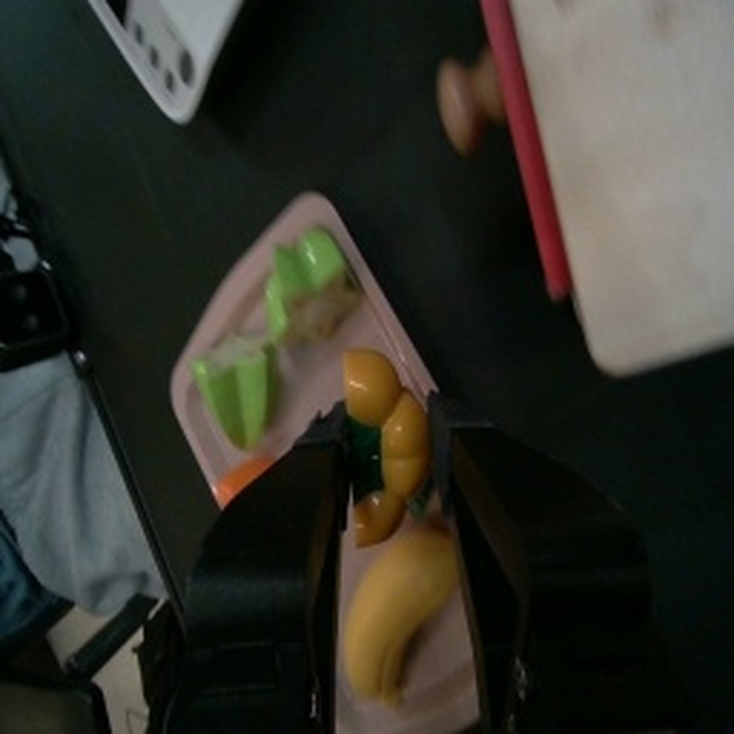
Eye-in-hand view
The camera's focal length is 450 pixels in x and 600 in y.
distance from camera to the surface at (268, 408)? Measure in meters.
0.258 meters, roughly.
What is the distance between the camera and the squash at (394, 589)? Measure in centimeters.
That's 22.4 centimeters.
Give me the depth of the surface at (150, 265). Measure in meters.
About 0.313 meters.
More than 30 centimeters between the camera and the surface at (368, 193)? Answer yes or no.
no
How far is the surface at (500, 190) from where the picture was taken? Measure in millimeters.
Somewhere near 212 millimeters.
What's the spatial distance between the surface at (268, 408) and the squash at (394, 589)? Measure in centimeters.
Best guess: 10.2 centimeters.
